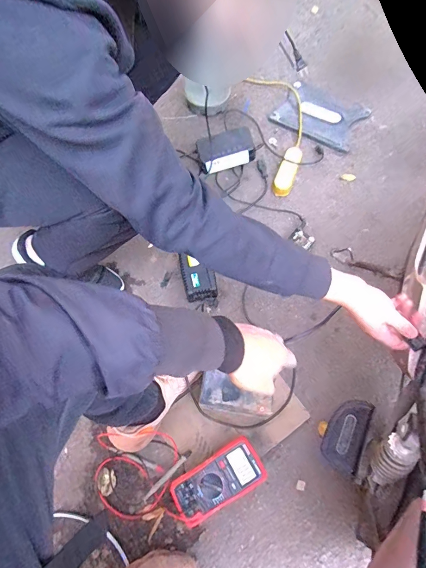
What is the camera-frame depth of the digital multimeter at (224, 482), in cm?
69.8
